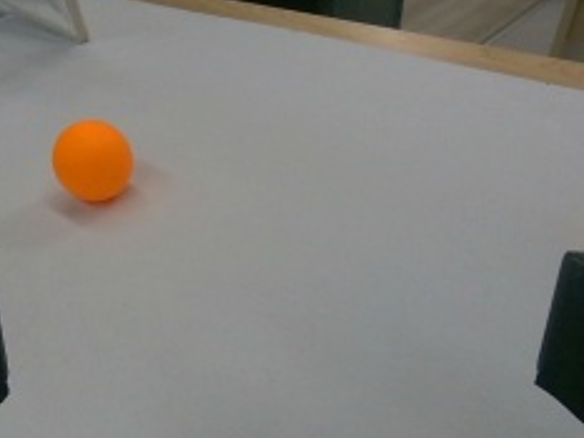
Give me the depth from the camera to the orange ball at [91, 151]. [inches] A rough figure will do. 10 in
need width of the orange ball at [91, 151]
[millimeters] 38 mm
